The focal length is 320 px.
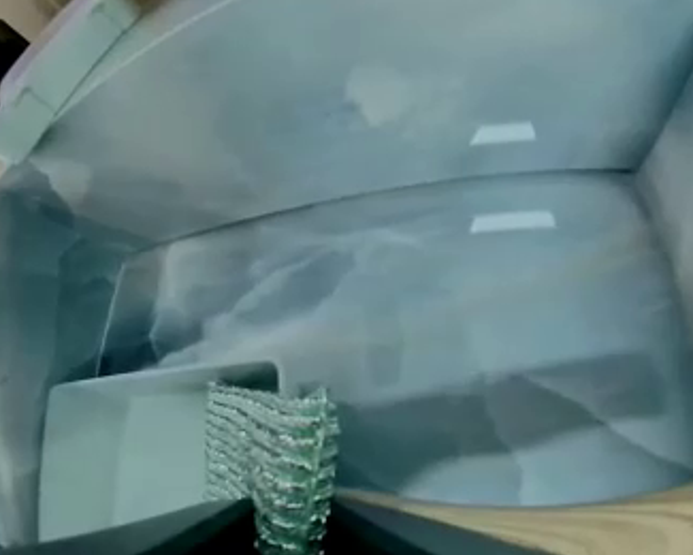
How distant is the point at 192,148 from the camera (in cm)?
16.3

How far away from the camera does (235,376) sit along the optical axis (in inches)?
6.00

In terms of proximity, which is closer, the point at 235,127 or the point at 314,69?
the point at 314,69

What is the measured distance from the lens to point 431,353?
16.0 centimetres

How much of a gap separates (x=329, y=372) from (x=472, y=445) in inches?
3.20

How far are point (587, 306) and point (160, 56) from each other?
8.98 inches

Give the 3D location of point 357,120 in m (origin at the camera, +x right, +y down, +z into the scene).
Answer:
(0.006, -0.077, 0.158)

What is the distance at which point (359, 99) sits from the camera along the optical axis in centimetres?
14.7

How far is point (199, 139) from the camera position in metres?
0.159

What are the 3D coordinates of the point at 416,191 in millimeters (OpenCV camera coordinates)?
(43, -53, 202)

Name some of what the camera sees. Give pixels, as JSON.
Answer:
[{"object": "scrubber", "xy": [271, 468]}]

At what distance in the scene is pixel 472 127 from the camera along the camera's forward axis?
160 millimetres

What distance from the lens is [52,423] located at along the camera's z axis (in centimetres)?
15.7

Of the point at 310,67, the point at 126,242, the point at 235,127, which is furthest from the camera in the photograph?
the point at 126,242

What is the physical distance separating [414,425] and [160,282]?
0.708 ft

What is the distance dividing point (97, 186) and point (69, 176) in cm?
1.9

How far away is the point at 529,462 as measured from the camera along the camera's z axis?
12.5 cm

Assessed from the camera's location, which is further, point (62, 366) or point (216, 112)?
point (62, 366)
